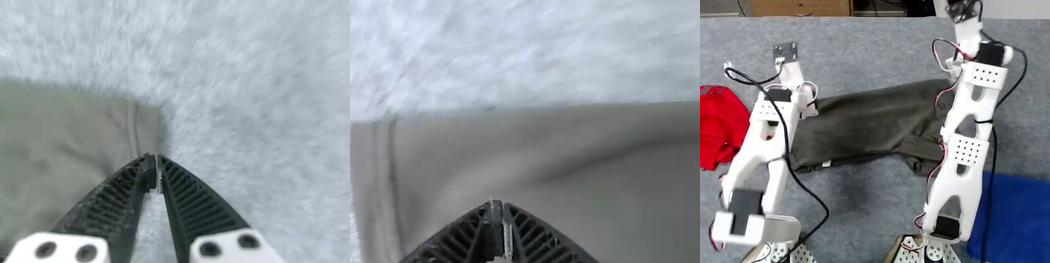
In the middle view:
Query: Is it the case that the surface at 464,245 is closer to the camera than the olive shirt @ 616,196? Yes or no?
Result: Yes.
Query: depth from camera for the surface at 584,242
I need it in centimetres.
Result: 19.8cm.
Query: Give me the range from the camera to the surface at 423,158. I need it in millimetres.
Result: 194mm.
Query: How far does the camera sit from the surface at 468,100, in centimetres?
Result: 19.5cm.
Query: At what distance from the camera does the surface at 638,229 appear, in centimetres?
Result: 20.3cm.
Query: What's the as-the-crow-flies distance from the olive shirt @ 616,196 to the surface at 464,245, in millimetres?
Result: 118mm.
